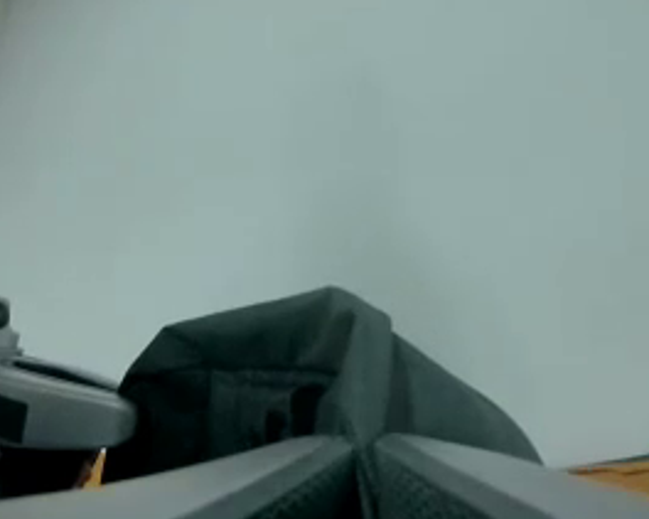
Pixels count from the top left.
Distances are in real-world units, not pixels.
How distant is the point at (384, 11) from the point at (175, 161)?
56.8 cm

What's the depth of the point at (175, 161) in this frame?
Approximately 83.7 cm.

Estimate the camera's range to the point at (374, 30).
Depth: 65.0 cm.

